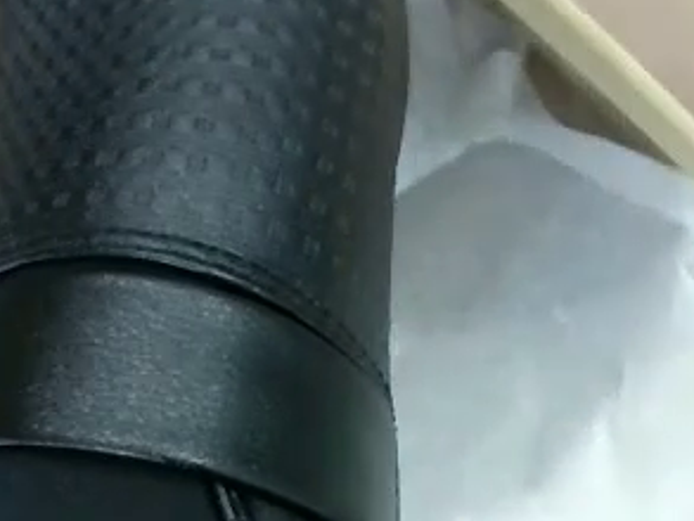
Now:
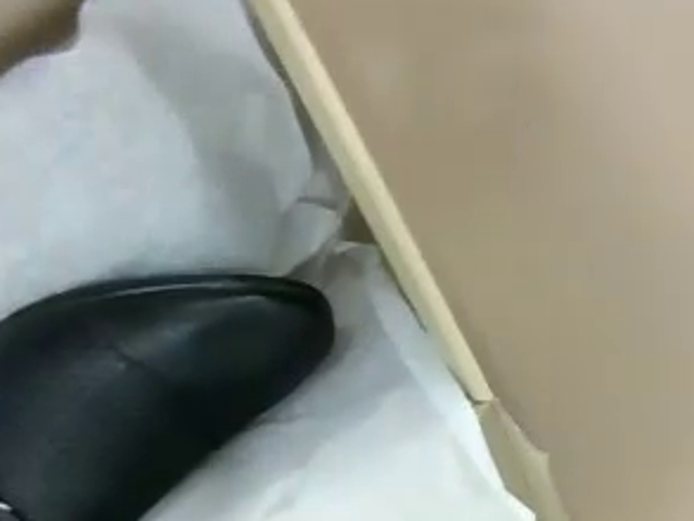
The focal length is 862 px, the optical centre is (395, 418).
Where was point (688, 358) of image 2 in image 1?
out of view
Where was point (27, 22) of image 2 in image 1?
out of view
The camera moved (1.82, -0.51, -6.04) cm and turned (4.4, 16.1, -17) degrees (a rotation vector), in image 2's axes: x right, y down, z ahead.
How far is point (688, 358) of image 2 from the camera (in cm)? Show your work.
Match in image 1: out of view, so can't triangulate
Depth ≈ 42.2 cm
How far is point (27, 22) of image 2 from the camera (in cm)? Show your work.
Match in image 1: out of view, so can't triangulate
Depth ≈ 28.1 cm
